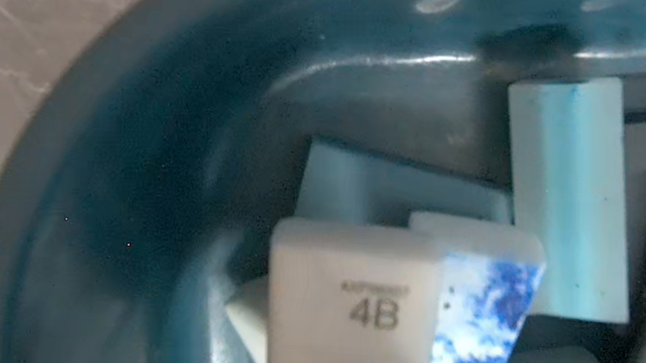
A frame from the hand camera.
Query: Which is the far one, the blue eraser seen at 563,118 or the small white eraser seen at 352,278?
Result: The blue eraser.
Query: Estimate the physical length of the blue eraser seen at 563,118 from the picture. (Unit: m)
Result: 0.04 metres.
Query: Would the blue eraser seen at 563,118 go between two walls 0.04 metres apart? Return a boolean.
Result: True
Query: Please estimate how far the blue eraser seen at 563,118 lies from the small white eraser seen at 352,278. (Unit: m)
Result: 0.05 metres.
